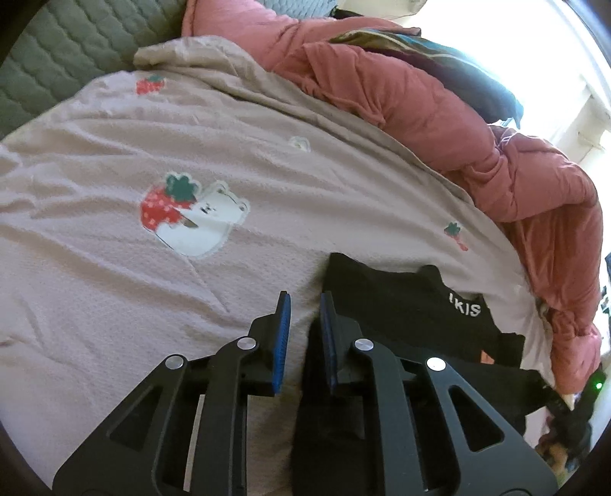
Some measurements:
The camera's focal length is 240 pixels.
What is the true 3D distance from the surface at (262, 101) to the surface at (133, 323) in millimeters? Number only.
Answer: 356
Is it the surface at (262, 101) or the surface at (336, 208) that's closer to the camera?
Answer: surface at (336, 208)
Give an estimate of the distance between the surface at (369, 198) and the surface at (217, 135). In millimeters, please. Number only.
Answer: 204
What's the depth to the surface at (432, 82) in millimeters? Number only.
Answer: 350
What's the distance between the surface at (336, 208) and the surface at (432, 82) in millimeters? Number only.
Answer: 388
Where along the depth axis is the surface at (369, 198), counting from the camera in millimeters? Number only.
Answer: 295
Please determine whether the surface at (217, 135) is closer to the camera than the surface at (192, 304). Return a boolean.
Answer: false
